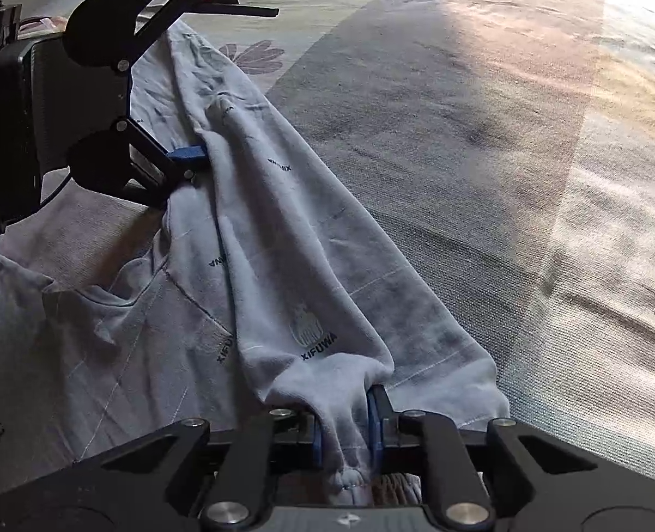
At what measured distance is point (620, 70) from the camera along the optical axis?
28.3cm

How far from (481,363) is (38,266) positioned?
31.8cm

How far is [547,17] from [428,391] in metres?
0.423

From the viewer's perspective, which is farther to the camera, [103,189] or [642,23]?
[642,23]

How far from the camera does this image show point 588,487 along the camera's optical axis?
0.052 metres

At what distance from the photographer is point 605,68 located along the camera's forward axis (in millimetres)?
285

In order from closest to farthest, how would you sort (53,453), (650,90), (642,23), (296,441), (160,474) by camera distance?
(160,474) → (296,441) → (53,453) → (650,90) → (642,23)

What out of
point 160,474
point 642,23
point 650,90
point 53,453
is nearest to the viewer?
point 160,474

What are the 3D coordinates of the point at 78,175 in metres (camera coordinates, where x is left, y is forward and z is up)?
(0.161, 0.222, 0.061)

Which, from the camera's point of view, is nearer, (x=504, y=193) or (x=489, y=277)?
(x=489, y=277)

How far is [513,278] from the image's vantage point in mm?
200

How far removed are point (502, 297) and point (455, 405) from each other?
0.242ft

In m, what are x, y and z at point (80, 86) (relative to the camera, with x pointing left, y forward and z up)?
(0.143, 0.187, 0.107)

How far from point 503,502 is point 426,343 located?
0.105m

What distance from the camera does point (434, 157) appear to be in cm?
24.9

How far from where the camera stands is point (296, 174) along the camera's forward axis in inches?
8.88

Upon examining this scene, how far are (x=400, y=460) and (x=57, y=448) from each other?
0.707 ft

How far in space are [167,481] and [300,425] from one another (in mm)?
46

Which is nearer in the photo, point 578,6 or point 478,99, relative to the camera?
point 478,99

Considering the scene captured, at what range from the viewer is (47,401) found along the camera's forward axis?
0.202m

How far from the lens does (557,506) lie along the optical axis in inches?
1.92

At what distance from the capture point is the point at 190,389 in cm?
19.0

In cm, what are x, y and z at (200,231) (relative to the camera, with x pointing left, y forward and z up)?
(7.6, 23.4, 2.2)
